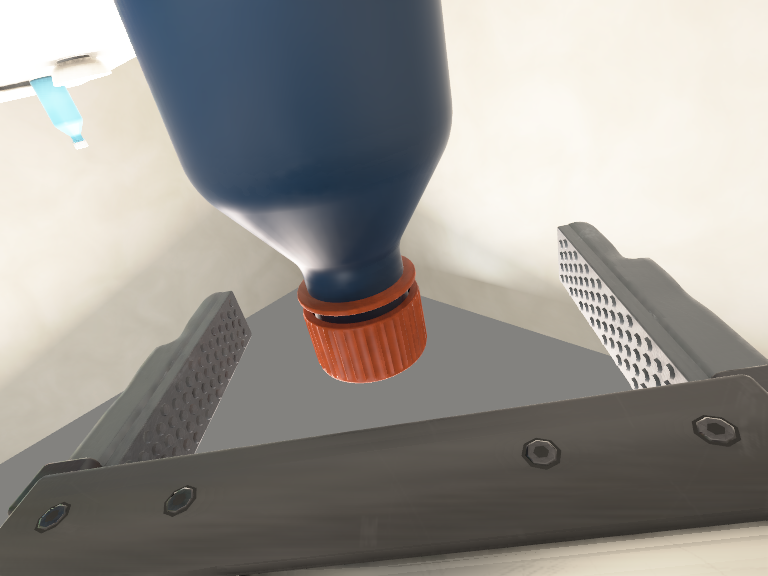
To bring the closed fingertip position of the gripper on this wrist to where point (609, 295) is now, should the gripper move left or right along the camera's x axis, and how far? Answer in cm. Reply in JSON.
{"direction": "right", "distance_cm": 5.2}

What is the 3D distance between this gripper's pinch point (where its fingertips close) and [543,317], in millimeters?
2344

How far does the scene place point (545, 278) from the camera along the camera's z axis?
2200 millimetres

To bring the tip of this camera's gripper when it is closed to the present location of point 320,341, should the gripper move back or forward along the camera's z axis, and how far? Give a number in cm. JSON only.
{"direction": "back", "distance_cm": 3.9}

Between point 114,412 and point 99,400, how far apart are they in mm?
3239

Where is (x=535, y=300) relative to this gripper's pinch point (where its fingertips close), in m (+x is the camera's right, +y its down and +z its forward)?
(0.794, 0.067, 2.164)

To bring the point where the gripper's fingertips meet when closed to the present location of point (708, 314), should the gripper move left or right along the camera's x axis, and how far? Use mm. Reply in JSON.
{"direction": "right", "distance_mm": 63}

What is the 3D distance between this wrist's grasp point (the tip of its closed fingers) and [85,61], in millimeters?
1017

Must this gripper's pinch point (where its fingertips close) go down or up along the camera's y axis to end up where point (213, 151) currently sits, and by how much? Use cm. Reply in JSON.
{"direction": "up", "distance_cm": 2.2}

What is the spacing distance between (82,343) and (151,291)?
479 millimetres

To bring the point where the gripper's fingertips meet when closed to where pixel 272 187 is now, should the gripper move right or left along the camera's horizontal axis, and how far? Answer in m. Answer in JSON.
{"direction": "left", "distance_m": 0.022}

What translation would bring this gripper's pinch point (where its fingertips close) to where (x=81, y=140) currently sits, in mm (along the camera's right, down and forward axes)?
(-781, -378, 981)

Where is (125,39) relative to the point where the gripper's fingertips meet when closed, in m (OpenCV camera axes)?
(-0.478, -0.455, 0.656)

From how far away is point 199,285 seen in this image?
9.948ft

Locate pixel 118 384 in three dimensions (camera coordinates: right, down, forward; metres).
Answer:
(-1.700, 0.618, 2.820)

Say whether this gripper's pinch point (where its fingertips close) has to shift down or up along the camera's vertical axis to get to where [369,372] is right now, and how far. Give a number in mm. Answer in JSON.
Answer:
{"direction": "down", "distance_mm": 23}

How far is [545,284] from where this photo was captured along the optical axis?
2.218 metres

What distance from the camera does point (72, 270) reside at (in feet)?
8.263

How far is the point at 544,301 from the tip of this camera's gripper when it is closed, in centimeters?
228.0
